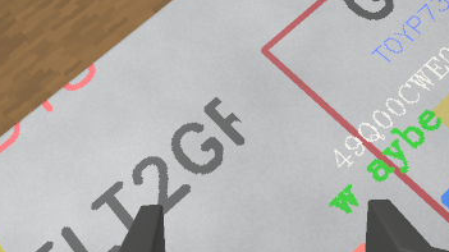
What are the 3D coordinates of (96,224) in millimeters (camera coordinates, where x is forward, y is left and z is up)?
(158, 37, -29)

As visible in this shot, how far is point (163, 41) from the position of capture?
178mm

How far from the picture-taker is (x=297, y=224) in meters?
0.15

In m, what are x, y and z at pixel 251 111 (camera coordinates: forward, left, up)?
(0.165, -0.008, 0.004)

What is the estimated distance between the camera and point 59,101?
6.85 inches

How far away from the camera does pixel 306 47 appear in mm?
171

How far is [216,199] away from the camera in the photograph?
15.6 centimetres

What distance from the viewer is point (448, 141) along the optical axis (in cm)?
15.4

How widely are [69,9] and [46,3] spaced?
0.212 ft

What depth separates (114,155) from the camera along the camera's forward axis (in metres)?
0.17

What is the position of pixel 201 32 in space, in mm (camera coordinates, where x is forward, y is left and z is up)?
(177, 8, 31)

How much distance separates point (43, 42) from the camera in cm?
125.0

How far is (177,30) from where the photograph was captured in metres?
0.18
